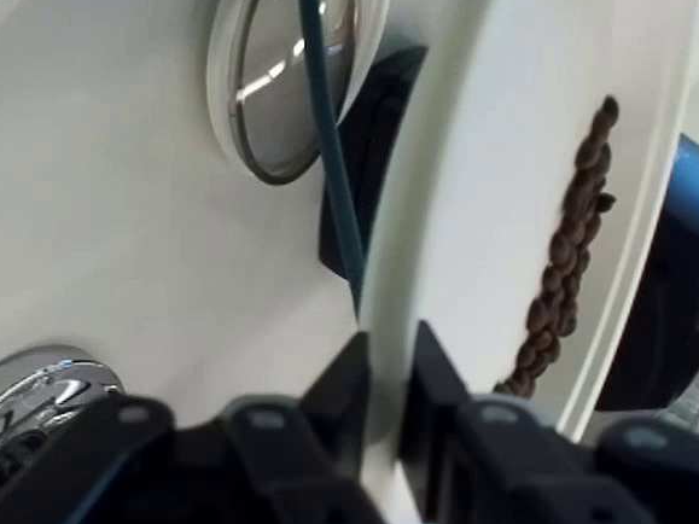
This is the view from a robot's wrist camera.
How far back from the lens is the spot at <252, 449>?
1. 61 mm 2. 115 mm
2
Give the depth of the spot at <94, 168> relative to the camera.
1. 94 mm 2. 377 mm 3. 188 mm 4. 756 mm
2
For this image, is the camera closer to the spot at <227, 379> or not, when compared with the spot at <36, 408>?
1. Yes 2. No
2
hey which is further back, the spot at <80, 45> or the spot at <307, 518>
1. the spot at <307, 518> 2. the spot at <80, 45>
2
How long would a straight line from the spot at <252, 449> to the spot at <246, 283> be?
1. 701 mm 2. 421 mm 3. 1937 mm 4. 1165 mm
2
